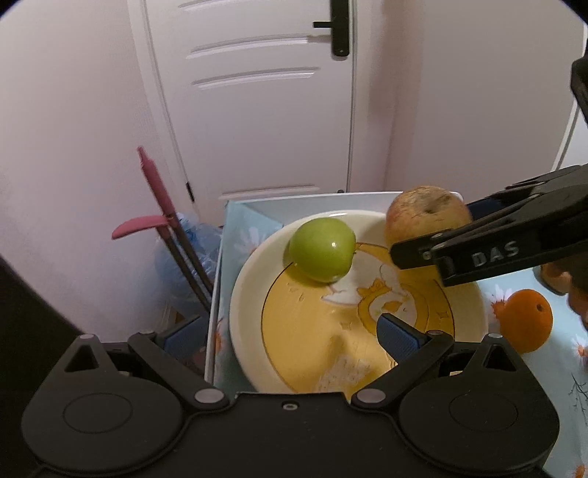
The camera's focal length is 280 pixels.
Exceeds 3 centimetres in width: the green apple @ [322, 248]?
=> yes
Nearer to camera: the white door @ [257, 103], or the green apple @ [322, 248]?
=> From the camera's viewpoint, the closer of the white door @ [257, 103] and the green apple @ [322, 248] is the green apple.
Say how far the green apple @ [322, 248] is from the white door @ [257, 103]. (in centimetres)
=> Measured point to point, the green apple @ [322, 248] and the white door @ [257, 103] are 97.1 centimetres apart.
